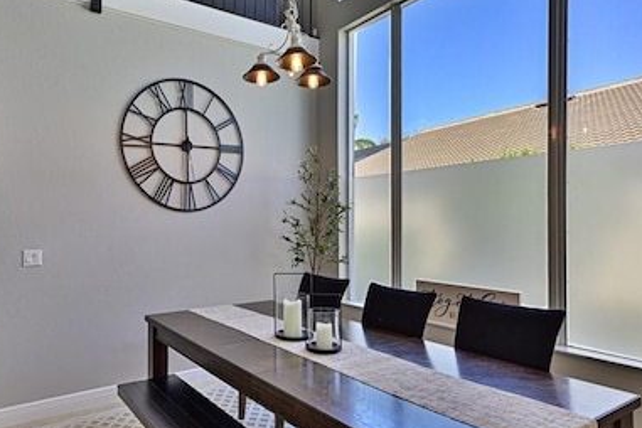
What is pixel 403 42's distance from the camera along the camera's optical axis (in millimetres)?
4007

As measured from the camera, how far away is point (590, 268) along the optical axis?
115 inches

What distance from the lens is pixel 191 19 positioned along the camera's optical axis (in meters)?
3.69

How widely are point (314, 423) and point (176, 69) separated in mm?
3105

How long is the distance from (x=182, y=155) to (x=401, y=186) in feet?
6.12

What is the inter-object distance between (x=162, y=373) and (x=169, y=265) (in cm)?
119

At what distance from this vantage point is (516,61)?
3.32 meters

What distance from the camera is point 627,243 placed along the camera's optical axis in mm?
2792

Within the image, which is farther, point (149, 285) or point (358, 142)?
point (358, 142)

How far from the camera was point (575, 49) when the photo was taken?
302 cm

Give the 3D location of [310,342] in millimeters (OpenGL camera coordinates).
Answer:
(-62, -588, -2028)

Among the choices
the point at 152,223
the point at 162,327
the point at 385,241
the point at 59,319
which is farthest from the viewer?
the point at 385,241

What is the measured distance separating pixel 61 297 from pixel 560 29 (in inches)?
146

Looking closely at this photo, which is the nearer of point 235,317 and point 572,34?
point 235,317

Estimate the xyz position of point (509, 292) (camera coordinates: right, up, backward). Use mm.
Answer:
(1227, -539, -3264)

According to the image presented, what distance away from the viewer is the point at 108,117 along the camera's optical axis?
321 centimetres

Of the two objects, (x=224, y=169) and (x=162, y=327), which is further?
(x=224, y=169)

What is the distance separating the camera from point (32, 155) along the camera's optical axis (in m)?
2.82

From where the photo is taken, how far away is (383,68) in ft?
13.8

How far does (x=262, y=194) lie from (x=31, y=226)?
200 cm

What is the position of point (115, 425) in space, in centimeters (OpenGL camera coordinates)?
(-139, -143, -277)

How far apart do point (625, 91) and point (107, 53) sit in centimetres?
333

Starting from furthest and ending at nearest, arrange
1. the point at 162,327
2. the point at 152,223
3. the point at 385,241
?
the point at 385,241 > the point at 152,223 > the point at 162,327
